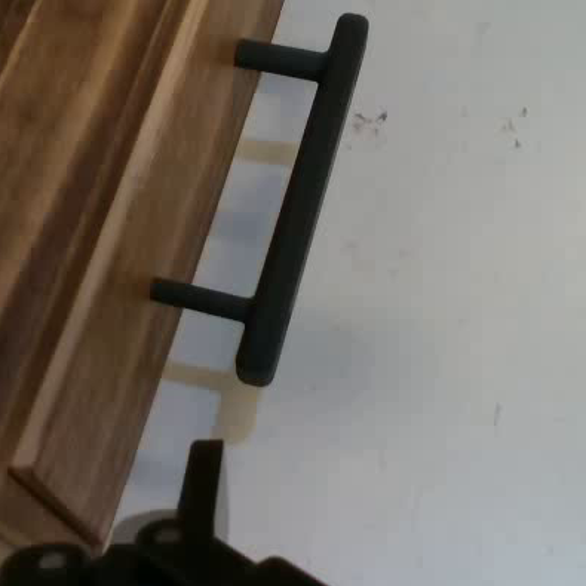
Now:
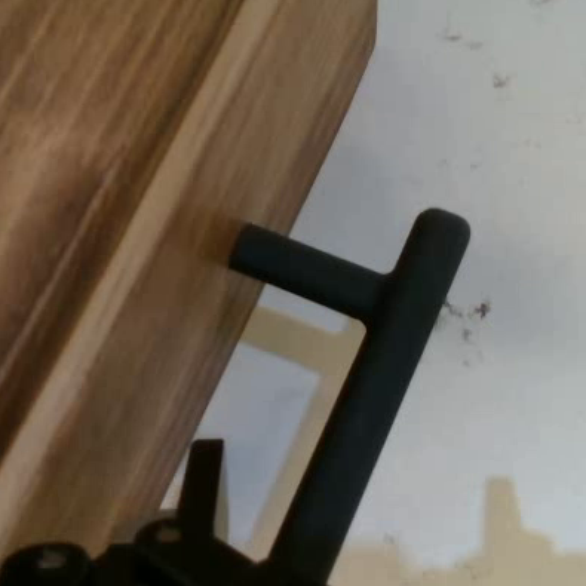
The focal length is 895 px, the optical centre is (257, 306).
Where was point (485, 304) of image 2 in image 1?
[384, 113]
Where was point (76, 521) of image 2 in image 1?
[177, 170]
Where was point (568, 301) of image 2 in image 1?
[433, 106]
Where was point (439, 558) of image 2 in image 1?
[379, 250]
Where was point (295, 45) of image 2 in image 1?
out of view
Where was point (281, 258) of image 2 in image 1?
[265, 54]
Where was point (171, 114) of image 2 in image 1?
out of view
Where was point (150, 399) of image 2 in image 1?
[203, 124]
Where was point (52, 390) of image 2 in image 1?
[175, 52]
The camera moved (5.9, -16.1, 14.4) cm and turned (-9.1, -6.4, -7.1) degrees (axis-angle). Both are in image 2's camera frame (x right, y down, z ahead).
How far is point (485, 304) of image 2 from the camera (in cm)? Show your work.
Same point in image 1: (384, 113)
Lens distortion: small
Without the rotation = (384, 113) rotated by (9.1, 6.4, 7.1) degrees = (531, -24)
Shift in y = -24 − 304 = -328 px
Pixels from centre = -24 − 306 = -330 px
Depth = (focal length × move down − pixels from centre × move ahead) / shift = (895 × (-16.1) − (-330) × 14.4) / (-328) = (-14409.5 − (-4752)) / (-328) = -9657.5 / (-328) = 29.4 cm
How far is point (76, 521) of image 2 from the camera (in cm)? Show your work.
Same point in image 1: (177, 170)
Lens distortion: small
Without the rotation = (177, 170) rotated by (9.1, 6.4, 7.1) degrees = (303, 17)
Shift in y = 17 − 521 = -504 px
Pixels from centre = 17 − 306 = -289 px
Depth = (focal length × move down − pixels from centre × move ahead) / shift = (895 × (-16.1) − (-289) × 14.4) / (-504) = (-14409.5 − (-4161.6)) / (-504) = -10247.9 / (-504) = 20.3 cm
